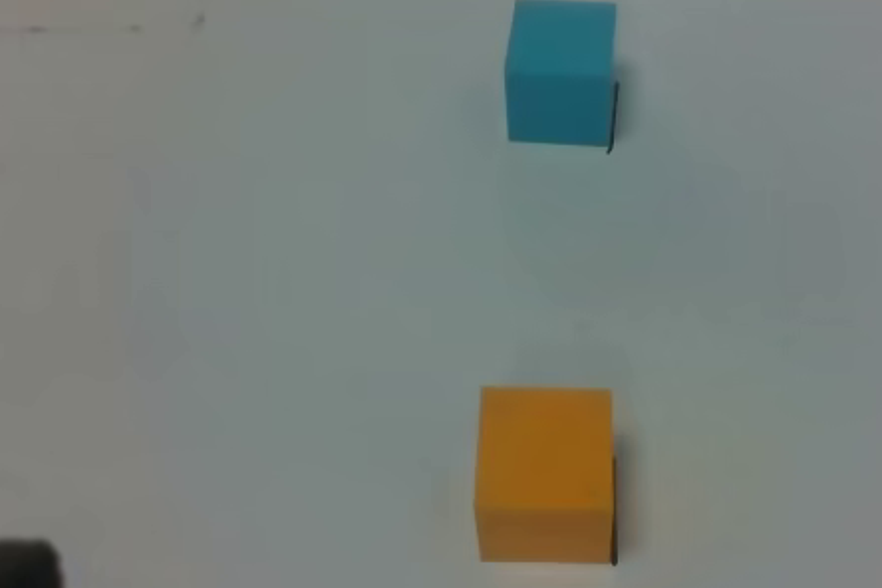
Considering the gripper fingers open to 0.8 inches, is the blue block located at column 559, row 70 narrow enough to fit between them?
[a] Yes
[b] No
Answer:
b
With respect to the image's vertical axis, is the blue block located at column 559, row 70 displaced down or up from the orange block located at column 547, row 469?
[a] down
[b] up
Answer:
b
